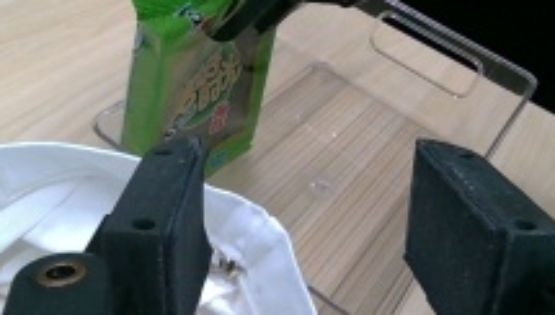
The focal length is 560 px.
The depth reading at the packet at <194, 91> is 0.26 meters.
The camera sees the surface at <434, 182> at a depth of 0.10 meters.
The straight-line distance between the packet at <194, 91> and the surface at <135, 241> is 0.18 meters.
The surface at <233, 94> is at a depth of 0.30 meters.
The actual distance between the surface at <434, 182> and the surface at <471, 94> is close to 0.42 meters.
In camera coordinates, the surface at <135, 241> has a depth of 0.08 meters.
